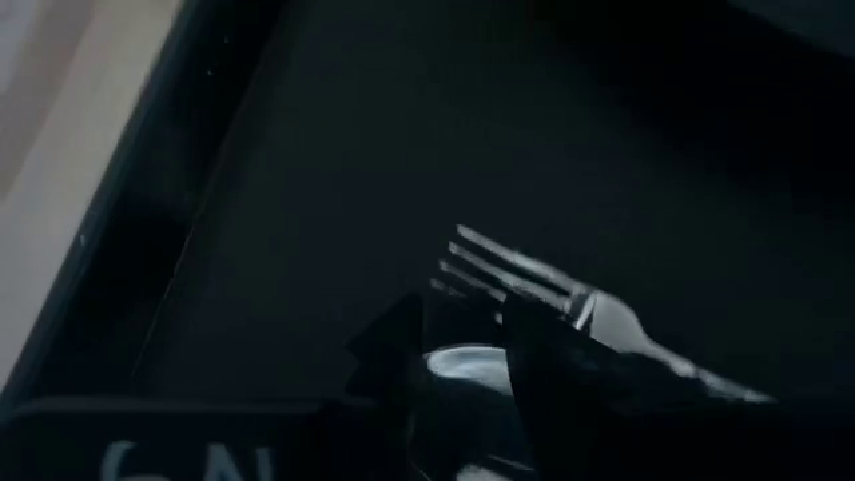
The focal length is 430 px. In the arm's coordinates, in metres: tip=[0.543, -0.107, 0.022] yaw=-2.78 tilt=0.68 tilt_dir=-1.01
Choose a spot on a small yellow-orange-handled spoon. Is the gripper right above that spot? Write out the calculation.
Small yellow-orange-handled spoon: at (466, 364)
Where the gripper would land: (473, 324)
Gap right in the picture ≈ -0.003 m
Gap up in the picture ≈ -0.011 m
Picture right, in the arm's axes = (cos(yaw), sin(yaw)) = (cos(-2.78), sin(-2.78)) = (-0.935, -0.354)
Picture up, in the arm's axes = (-sin(yaw), cos(yaw)) = (0.354, -0.935)
Move = gap right × picture right + gap up × picture up = -0.003 × (-0.935, -0.354) + (-0.011) × (0.354, -0.935) = (-0.001, 0.011) m
Target = tip + move = (0.543, -0.107) + (-0.001, 0.011) = (0.542, -0.096) m
Distance to move = √((-0.001)² + 0.011²) = 0.011 m
Lined up (within 0.02 m)? 0.011 < 0.02, so yes
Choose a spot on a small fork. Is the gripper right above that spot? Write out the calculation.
Small fork: at (515, 278)
Where the gripper would land: (473, 324)
Gap right in the picture ≈ 0.011 m
Gap up in the picture ≈ 0.012 m
Picture right, in the arm's axes = (cos(yaw), sin(yaw)) = (cos(-2.78), sin(-2.78)) = (-0.935, -0.354)
Picture up, in the arm's axes = (-sin(yaw), cos(yaw)) = (0.354, -0.935)
Move = gap right × picture right + gap up × picture up = 0.011 × (-0.935, -0.354) + 0.012 × (0.354, -0.935) = (-0.006, -0.015) m
Target = tip + move = (0.543, -0.107) + (-0.006, -0.015) = (0.537, -0.122) m
Distance to move = √((-0.006)² + (-0.015)²) = 0.016 m
Lined up (within 0.02 m)? 0.016 < 0.02, so yes
